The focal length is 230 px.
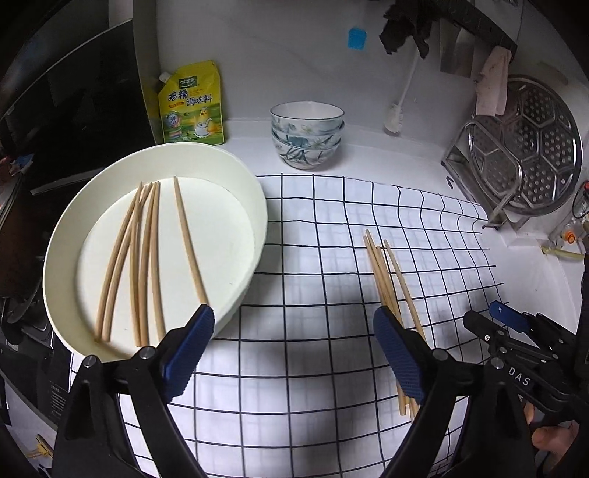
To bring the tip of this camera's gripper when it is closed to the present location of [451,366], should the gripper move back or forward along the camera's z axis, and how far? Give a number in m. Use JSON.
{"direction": "back", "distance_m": 0.071}

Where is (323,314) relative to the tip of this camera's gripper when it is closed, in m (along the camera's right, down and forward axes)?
(0.032, 0.040, 0.108)

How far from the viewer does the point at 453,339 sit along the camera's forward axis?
229 mm

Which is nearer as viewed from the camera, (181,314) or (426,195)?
(181,314)

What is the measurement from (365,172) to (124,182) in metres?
0.417

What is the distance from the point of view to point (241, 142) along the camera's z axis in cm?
40.9

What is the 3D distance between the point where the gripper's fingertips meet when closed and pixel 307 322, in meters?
0.113

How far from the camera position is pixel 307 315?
0.236 metres

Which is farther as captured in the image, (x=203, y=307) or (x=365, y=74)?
(x=365, y=74)

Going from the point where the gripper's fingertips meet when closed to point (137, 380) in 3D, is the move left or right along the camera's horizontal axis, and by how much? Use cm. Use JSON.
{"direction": "left", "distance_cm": 5.3}

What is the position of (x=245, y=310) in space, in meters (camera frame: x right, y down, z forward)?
(-0.052, 0.068, 0.231)

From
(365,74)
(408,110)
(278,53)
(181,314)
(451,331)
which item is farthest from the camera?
(408,110)

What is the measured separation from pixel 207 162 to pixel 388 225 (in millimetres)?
279

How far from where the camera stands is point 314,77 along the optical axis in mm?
330

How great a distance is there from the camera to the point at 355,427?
0.557 feet

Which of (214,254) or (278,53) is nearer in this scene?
(214,254)

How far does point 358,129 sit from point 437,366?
0.471 metres

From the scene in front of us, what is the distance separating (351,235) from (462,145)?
0.414 m

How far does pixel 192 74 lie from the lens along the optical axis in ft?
0.952

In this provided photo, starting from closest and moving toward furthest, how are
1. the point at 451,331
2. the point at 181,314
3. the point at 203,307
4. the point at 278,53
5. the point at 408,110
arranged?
1. the point at 203,307
2. the point at 181,314
3. the point at 451,331
4. the point at 278,53
5. the point at 408,110

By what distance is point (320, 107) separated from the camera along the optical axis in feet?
1.116

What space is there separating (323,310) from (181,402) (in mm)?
185

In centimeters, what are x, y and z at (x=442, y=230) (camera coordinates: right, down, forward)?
(25.9, -2.8, 33.4)

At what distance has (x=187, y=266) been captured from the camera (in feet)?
0.744

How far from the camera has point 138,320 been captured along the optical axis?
183 millimetres

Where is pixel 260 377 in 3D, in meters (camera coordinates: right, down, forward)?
(-0.034, 0.129, 0.194)

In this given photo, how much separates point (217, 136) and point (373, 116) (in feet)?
1.061
